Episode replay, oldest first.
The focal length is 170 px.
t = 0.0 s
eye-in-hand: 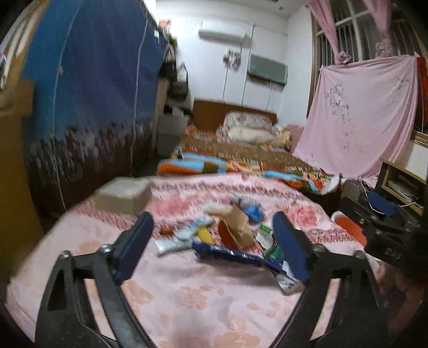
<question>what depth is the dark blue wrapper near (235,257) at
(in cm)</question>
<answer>Roughly 17.0 centimeters.</answer>
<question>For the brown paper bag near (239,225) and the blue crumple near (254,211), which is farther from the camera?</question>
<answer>The blue crumple.</answer>
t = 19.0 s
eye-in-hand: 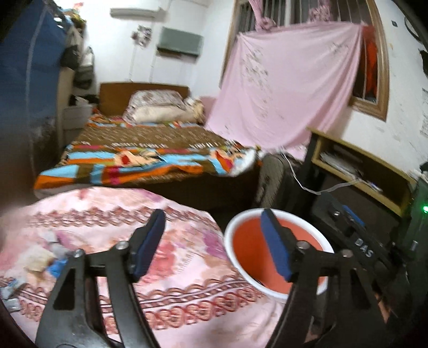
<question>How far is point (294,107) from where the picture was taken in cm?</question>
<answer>Roughly 102.8 centimeters.</answer>
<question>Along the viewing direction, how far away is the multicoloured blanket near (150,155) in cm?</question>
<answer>Roughly 87.5 centimeters.</answer>
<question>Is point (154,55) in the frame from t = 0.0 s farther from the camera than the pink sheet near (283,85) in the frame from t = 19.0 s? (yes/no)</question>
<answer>Yes.</answer>
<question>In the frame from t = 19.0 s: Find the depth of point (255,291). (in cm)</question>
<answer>Roughly 17.0 centimeters.</answer>
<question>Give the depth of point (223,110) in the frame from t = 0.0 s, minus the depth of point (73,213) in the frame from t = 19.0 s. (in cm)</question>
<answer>228.8 centimeters.</answer>
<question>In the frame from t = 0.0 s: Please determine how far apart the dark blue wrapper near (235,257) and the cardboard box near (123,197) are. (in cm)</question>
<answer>Roughly 21.0 centimeters.</answer>
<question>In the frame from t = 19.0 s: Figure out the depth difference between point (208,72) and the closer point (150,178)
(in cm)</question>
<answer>Roughly 137.2 centimeters.</answer>
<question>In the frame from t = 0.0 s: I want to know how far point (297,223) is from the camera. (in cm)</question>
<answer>Roughly 29.4 centimeters.</answer>
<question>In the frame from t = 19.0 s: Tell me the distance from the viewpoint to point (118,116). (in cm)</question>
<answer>Roughly 197.1 centimeters.</answer>
